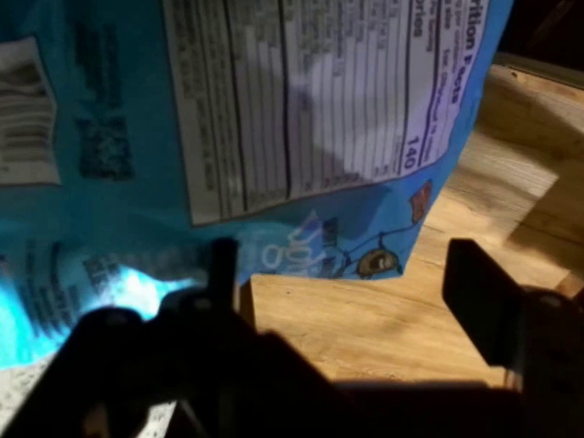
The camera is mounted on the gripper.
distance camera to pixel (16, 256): 15 centimeters
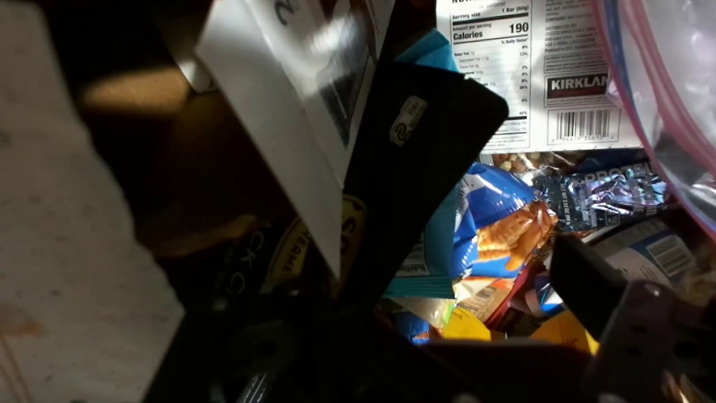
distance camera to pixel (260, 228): 26 centimeters
